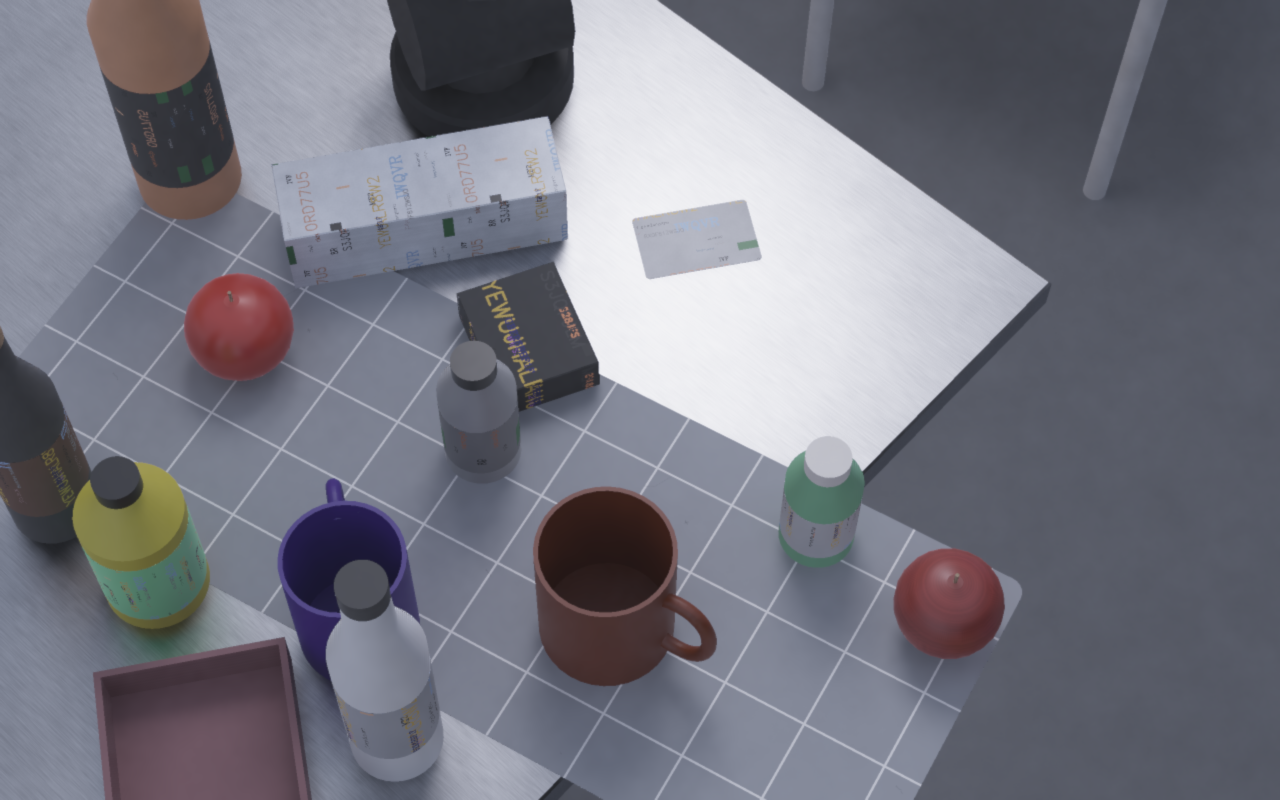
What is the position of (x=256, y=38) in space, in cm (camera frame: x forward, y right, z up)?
(174.4, -29.3, 27.7)

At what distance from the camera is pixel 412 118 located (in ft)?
5.551

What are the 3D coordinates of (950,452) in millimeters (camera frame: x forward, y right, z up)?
(2634, 359, -61)

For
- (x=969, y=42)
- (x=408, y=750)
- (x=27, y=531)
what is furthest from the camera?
(x=969, y=42)

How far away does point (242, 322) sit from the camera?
5.053 feet

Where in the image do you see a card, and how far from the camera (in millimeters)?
(696, 239), 1654 millimeters

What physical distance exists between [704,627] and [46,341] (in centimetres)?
53.2

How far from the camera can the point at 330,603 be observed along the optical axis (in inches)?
59.26

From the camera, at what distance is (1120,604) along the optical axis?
2.540m

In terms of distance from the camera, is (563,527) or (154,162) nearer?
(563,527)

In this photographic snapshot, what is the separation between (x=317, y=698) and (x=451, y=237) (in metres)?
0.348

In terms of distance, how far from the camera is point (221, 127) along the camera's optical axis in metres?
1.606

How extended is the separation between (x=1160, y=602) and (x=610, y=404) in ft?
3.775

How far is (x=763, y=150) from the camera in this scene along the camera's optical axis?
1695mm

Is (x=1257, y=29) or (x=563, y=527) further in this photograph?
(x=1257, y=29)

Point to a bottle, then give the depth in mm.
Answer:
(382, 678), 1318 mm

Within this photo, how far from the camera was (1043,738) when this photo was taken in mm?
2461

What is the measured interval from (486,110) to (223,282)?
0.800 ft

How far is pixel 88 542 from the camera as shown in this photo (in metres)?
1.413
